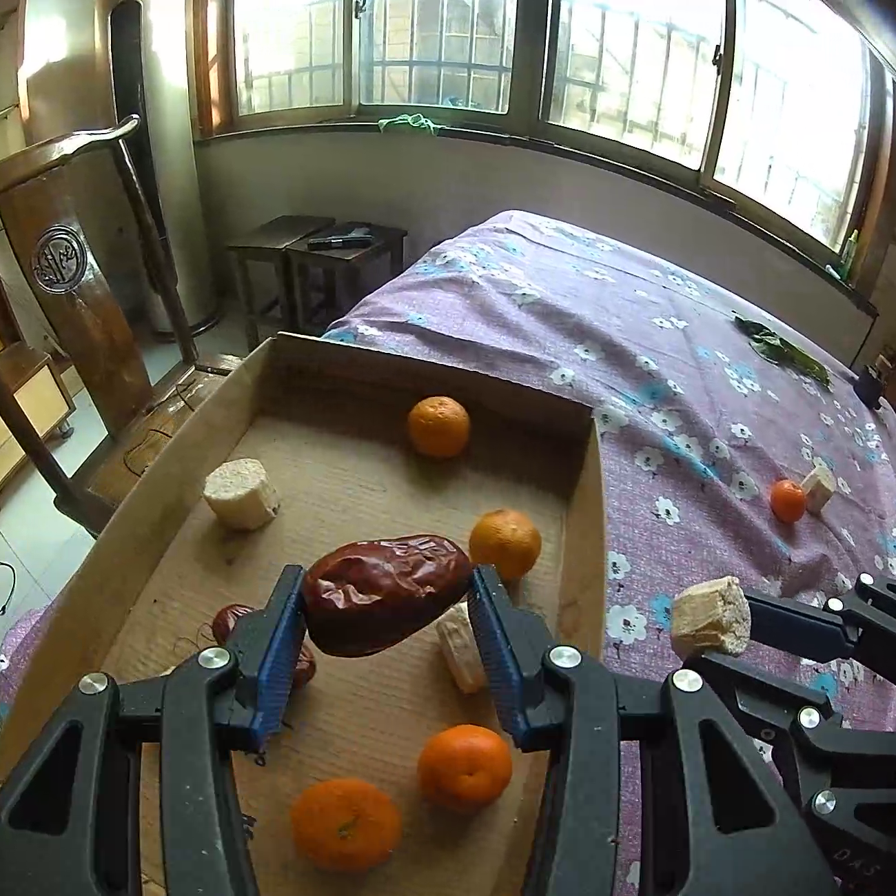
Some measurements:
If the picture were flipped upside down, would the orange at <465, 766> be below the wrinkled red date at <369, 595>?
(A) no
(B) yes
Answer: (A)
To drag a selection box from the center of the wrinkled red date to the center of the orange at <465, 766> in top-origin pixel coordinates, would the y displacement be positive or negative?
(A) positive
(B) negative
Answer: (A)
